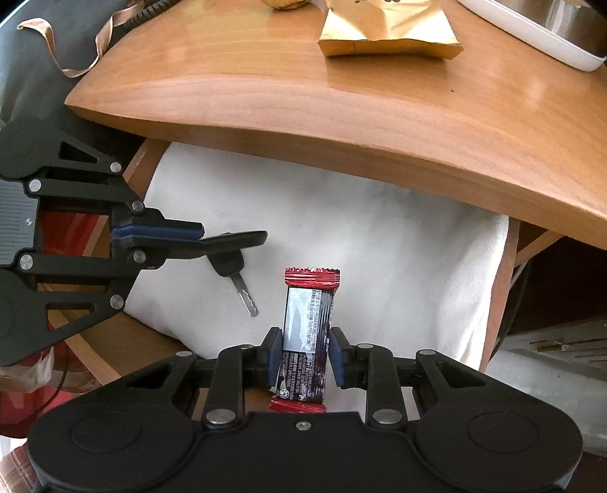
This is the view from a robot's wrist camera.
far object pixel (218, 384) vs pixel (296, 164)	pixel (296, 164)
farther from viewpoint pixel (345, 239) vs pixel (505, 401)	pixel (345, 239)
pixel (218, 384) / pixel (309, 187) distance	176 millimeters
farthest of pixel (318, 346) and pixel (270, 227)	pixel (270, 227)
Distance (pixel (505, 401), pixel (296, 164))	209 millimeters
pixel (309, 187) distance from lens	218 millimeters
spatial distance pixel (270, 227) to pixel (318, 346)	118 millimeters
